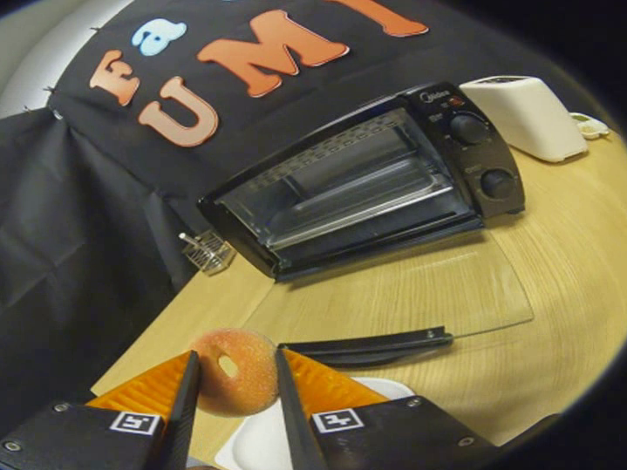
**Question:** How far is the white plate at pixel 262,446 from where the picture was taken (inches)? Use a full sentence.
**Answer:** The estimated depth of the white plate at pixel 262,446 from the camera is 7.2 in.

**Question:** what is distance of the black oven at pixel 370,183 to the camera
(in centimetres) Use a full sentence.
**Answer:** The range from the camera to the black oven at pixel 370,183 is 40.1 cm.

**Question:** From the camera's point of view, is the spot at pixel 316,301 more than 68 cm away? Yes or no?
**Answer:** no

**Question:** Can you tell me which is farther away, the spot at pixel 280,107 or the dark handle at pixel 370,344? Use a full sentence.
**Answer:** Checking the spot at pixel 280,107 against the dark handle at pixel 370,344, the farther from the camera turns out to be the spot at pixel 280,107.

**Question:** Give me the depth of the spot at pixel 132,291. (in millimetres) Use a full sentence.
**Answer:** Seen from the camera, the spot at pixel 132,291 lies at a depth of 896 mm.

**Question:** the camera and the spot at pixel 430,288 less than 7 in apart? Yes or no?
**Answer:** no

